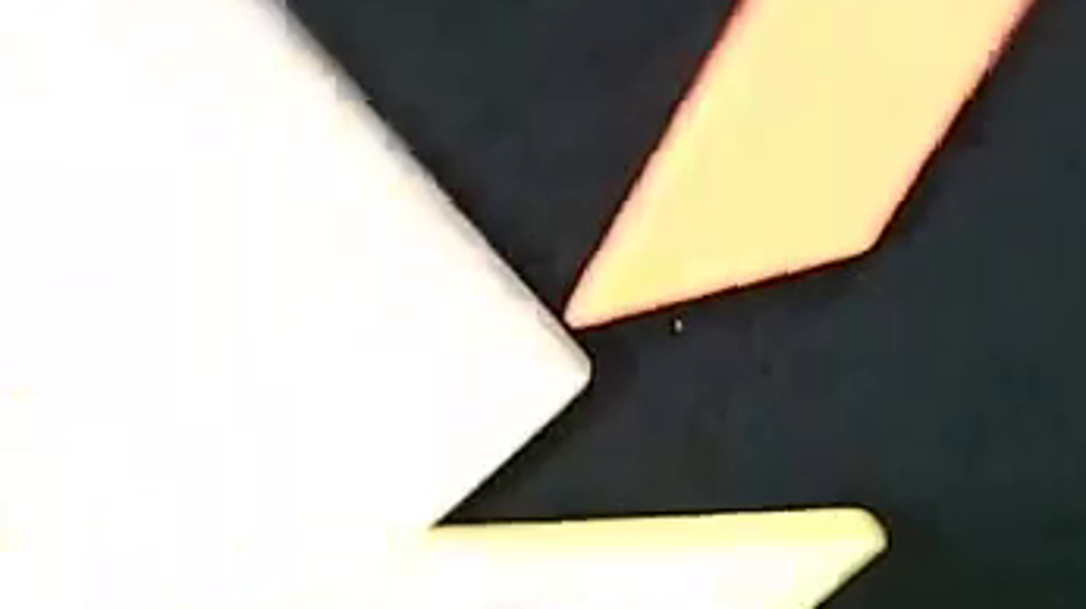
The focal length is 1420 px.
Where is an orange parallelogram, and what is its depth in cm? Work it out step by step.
Position in the image: (845, 64)
Edges: (735, 6), (936, 146)
Apparent size = sqrt((936 - 735)**2 + (146 - 6)**2) = 245 px
Real size ~ 2.8 cm
Distance = focal length * real size / apparent size = 1420 * 2.8 / 245 = 16.2 cm
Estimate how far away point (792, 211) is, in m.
0.164
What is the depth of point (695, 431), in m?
0.175
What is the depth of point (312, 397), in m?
0.167
